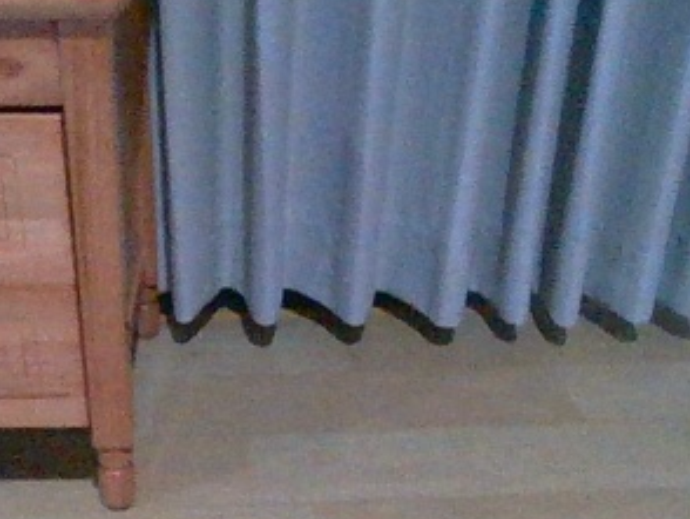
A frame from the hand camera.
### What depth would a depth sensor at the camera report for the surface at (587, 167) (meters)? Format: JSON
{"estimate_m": 1.18}

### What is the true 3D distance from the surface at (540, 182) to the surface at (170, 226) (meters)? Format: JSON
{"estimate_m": 0.46}

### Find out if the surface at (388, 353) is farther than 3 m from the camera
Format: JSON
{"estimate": false}

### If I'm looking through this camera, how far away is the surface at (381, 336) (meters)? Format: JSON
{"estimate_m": 1.26}

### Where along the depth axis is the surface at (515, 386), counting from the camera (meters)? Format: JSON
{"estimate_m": 1.16}

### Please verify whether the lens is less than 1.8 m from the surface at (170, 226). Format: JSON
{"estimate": true}

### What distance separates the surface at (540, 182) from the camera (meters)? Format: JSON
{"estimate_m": 1.20}

